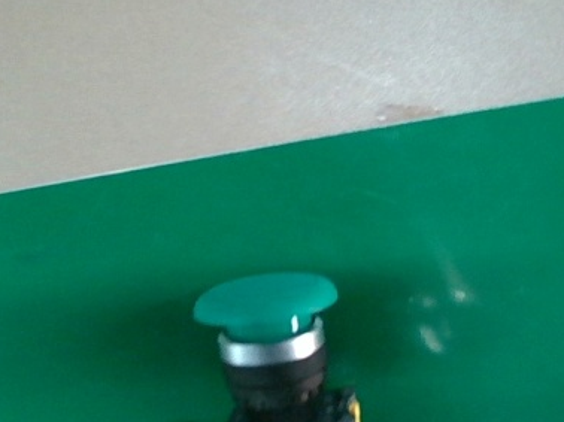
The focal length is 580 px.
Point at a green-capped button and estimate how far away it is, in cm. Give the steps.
Location: (260, 307)
Edge pixels: (194, 307), (327, 307)
Size in the image = 327 - 194 = 133 px
Actual size: about 3.7 cm
Depth = focal length * actual size / size in the image = 580 * 3.7 / 133 = 16.1 cm
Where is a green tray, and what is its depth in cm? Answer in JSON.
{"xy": [519, 255], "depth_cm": 17.3}
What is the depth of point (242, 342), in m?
0.152
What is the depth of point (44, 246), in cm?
16.7
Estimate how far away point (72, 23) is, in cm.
22.8
